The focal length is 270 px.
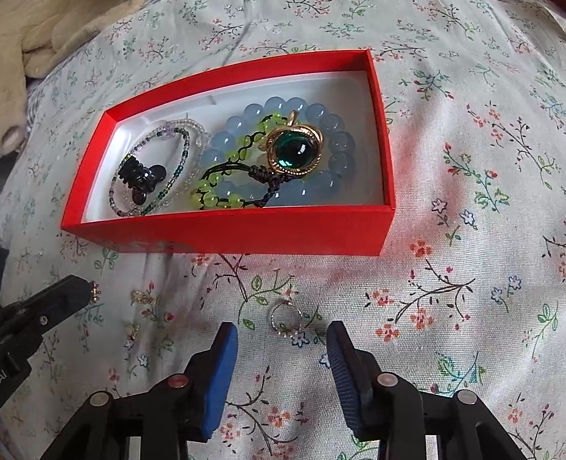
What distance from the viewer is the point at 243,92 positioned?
0.140 m

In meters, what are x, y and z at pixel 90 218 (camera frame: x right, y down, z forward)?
(-0.122, -0.011, 0.142)

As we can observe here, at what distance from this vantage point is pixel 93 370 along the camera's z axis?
0.491ft

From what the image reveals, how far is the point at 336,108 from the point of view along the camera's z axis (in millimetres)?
120

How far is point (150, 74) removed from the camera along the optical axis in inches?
11.19

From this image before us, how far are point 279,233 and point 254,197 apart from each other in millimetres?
18

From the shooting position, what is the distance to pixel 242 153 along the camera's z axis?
124mm

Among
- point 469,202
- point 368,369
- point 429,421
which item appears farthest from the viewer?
point 469,202

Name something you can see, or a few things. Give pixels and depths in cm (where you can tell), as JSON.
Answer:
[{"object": "beige blanket", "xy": [47, 14]}, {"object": "yellow-green cord bracelet", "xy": [216, 200]}, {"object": "red box", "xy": [238, 236], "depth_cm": 11.8}, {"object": "silver ring", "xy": [285, 318]}, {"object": "blue bead bracelet", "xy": [326, 143]}, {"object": "small gold earring", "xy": [95, 291], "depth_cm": 13.5}]

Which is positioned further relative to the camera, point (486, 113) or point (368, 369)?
point (486, 113)

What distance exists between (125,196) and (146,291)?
0.065 metres

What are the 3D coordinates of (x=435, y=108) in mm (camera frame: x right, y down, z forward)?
(102, -85, 152)

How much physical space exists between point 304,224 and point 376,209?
28 mm

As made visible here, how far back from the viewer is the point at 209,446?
0.110 m

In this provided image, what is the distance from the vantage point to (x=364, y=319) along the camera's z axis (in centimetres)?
12.2

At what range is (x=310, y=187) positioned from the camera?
4.19 inches

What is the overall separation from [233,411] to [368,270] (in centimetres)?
10.1

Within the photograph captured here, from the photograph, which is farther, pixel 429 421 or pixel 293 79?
pixel 293 79
